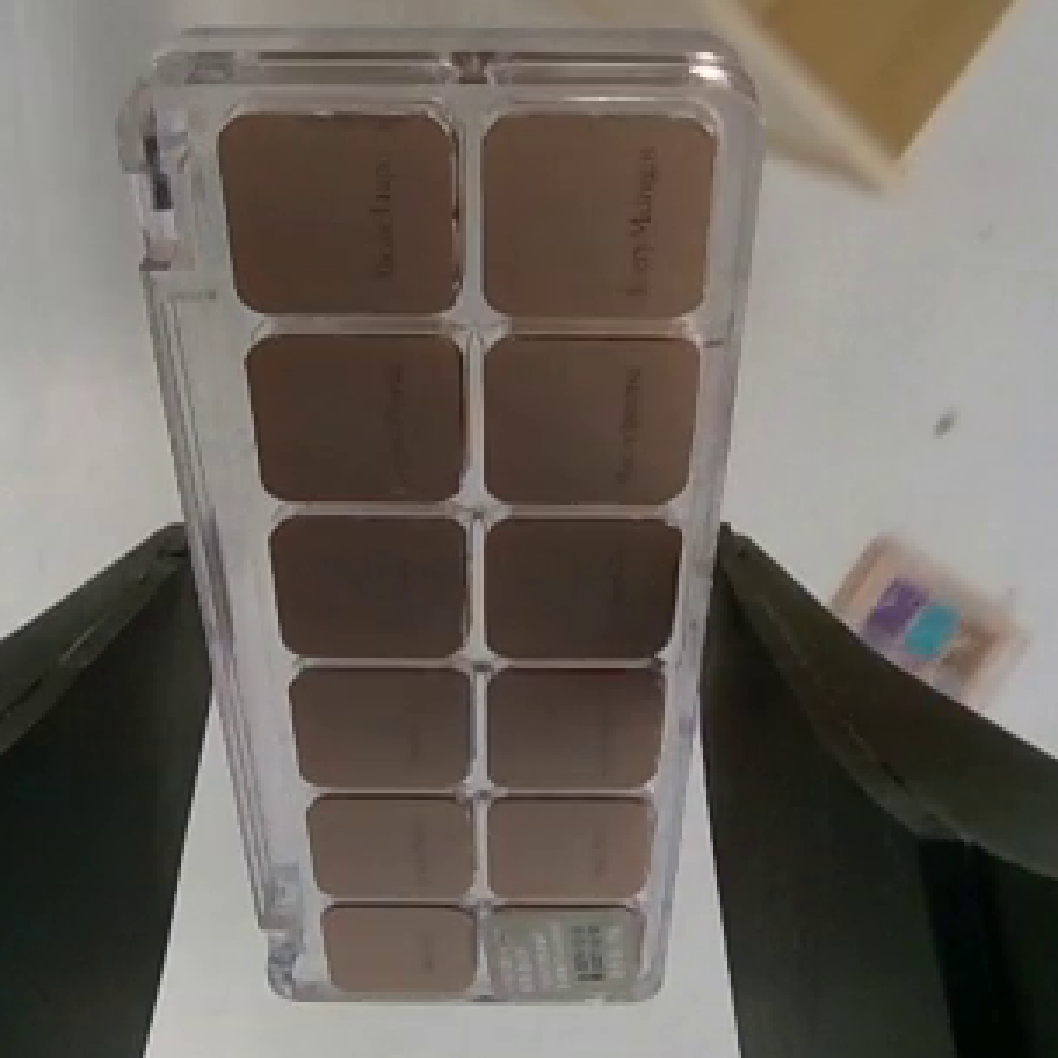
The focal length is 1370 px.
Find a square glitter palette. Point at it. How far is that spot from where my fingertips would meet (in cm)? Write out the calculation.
Where the fingertips would meet: pixel (458, 555), depth ≈ 14.9 cm
Square glitter palette: pixel (450, 259), depth ≈ 11.6 cm
Forward = object depth - fingertip depth = 11.6 - 14.9 = -3.3 cm
Right of the fingertips ≈ 0.1 cm
Down from the fingertips ≈ -2.9 cm
Distance = sqrt(forward^2 + right^2 + down^2) = sqrt((-3.3)^2 + 0.1^2 + (-2.9)^2) = 4.4 cm
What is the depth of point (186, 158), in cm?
11.1
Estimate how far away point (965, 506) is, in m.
0.40
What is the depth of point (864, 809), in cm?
7.8
